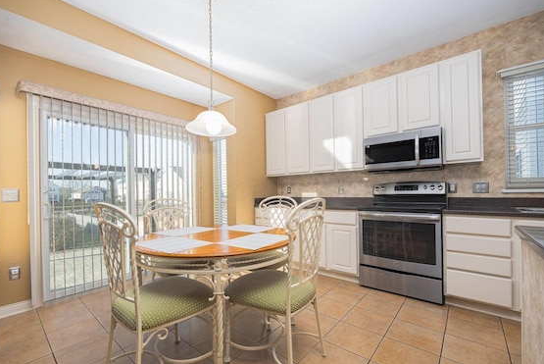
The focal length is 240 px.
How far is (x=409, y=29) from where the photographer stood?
2.59 meters

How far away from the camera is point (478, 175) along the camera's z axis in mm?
2614

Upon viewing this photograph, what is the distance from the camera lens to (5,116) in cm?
212

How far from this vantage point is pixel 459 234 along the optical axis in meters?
2.28

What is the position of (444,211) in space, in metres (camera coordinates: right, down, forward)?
(1.61, 0.28, 2.35)

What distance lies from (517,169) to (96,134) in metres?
4.36

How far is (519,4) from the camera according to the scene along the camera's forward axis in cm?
231

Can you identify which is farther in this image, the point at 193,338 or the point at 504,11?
the point at 504,11

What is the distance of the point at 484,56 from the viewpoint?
264 centimetres

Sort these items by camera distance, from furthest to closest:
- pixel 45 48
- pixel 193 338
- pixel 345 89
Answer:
pixel 345 89 > pixel 45 48 > pixel 193 338

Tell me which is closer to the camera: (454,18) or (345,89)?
(454,18)

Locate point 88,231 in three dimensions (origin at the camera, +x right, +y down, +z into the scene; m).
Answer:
(-2.03, 0.55, 2.55)

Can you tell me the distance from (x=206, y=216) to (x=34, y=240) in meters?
1.99

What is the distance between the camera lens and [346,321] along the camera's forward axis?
2041 millimetres

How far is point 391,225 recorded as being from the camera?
2627 mm

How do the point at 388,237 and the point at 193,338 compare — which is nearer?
the point at 193,338

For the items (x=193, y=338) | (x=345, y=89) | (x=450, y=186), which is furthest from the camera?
(x=345, y=89)

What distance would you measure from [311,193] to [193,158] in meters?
1.89

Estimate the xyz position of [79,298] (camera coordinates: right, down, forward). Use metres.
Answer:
(-2.03, 1.23, 2.39)

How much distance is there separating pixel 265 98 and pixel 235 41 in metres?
1.46

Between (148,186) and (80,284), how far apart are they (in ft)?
4.20

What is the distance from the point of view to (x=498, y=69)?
8.46ft

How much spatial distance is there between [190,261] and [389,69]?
3.28 metres
